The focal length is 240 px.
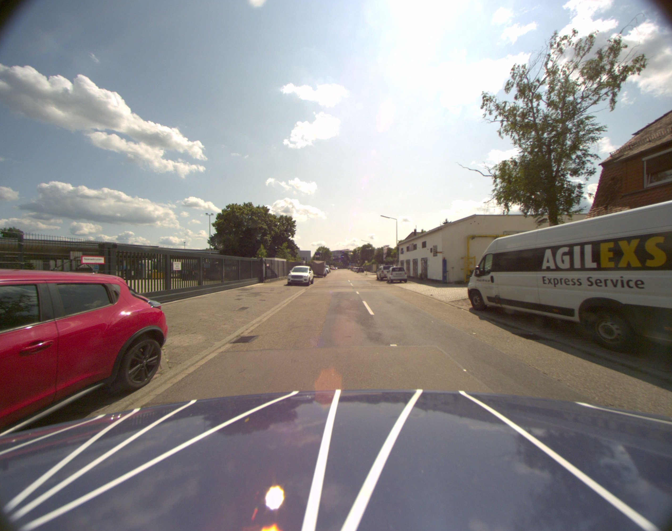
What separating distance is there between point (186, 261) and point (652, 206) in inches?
780

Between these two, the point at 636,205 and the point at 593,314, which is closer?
the point at 593,314

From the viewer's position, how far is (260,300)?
1153 cm

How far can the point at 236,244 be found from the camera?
39.0 metres

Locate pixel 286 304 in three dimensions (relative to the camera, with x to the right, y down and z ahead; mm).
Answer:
(-2310, 1810, 11151)

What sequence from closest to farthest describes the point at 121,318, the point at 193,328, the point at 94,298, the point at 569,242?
the point at 94,298
the point at 121,318
the point at 569,242
the point at 193,328

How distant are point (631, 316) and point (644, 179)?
37.0 feet

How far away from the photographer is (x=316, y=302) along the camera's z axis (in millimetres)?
11214

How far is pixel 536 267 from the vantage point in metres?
5.77

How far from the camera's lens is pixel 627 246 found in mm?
3954

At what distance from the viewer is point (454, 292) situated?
582 inches

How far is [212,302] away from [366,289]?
34.0 feet

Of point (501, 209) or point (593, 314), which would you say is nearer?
point (593, 314)

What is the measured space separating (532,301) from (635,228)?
8.30ft

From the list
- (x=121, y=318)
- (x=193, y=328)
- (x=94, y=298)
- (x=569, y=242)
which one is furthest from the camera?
(x=193, y=328)

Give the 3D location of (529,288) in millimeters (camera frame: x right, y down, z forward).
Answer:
(4841, 580, 5967)

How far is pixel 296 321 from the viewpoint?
7648 mm

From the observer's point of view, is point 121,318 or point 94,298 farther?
point 121,318

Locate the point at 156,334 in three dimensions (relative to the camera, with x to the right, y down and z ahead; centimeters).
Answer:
(-261, 101, 351)

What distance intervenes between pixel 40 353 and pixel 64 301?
593 millimetres

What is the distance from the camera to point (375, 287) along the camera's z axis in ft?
62.6

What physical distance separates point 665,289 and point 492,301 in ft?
13.2

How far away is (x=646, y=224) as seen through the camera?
3749 millimetres
